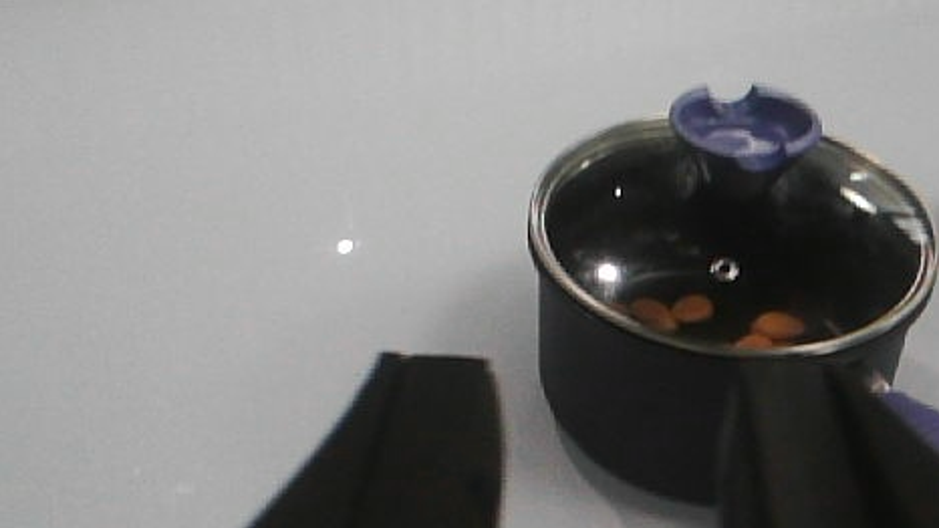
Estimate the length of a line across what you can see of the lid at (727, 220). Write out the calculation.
True span: about 16.8 cm
Opposite edges: (530, 220), (929, 220)
Span in pixels = 929 - 530 = 399 px
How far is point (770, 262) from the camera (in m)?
0.48
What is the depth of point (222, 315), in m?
0.49
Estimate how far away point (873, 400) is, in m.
0.10
